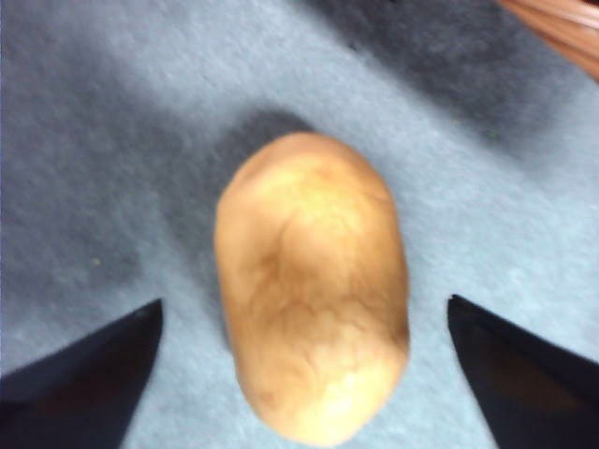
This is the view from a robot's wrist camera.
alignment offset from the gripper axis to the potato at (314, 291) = 2 millimetres right, then 19 millimetres up
